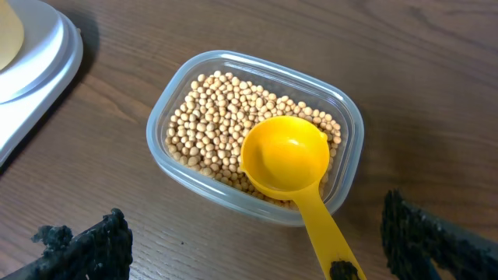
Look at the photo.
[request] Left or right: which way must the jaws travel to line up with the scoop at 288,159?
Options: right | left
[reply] right
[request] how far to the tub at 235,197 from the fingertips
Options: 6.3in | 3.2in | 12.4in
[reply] 3.2in
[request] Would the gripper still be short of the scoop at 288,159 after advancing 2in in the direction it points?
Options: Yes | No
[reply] Yes
